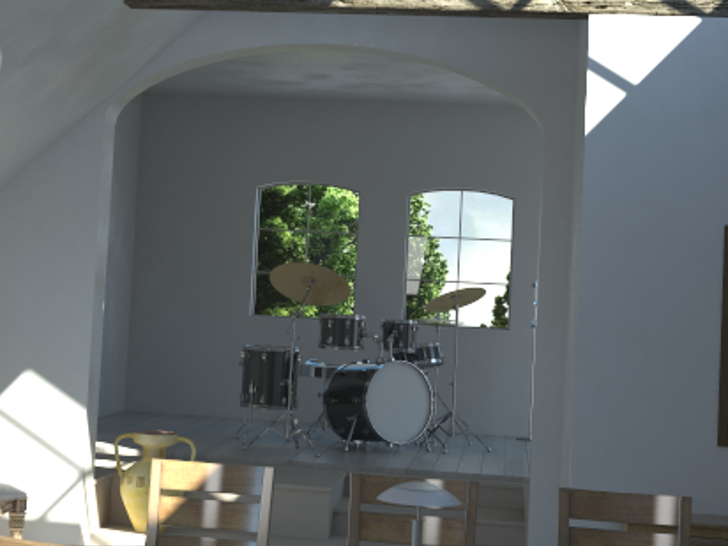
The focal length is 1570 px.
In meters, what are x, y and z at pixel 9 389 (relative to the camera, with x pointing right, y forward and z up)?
(-2.10, 9.21, -0.69)

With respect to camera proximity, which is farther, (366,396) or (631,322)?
(366,396)

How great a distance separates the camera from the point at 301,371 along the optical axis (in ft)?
41.9

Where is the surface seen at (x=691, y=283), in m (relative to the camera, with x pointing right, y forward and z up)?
(1.56, 7.62, -0.05)

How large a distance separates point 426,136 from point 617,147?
21.6 ft

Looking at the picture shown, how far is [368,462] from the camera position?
11.1 meters

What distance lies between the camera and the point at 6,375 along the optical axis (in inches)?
363

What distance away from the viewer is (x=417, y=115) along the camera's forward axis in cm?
1421

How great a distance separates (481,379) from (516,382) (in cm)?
31

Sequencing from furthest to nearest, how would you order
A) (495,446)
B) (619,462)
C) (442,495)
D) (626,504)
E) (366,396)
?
(495,446) → (366,396) → (619,462) → (626,504) → (442,495)

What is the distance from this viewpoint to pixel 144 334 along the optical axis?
14.4m

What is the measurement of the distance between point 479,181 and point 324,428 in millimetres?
2818

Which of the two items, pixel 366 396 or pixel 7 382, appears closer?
pixel 7 382

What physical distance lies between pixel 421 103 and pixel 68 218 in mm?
5634

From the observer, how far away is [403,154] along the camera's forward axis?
14213mm

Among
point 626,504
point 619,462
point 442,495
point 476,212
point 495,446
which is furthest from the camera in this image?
point 476,212

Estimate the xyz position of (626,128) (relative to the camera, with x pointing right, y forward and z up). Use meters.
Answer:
(1.27, 7.67, 0.70)

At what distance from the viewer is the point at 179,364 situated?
14353 millimetres

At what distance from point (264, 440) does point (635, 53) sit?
18.1 ft

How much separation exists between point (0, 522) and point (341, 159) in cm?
598

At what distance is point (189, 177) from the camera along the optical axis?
1438 centimetres

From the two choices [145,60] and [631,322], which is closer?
[631,322]

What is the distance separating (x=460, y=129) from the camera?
14173mm
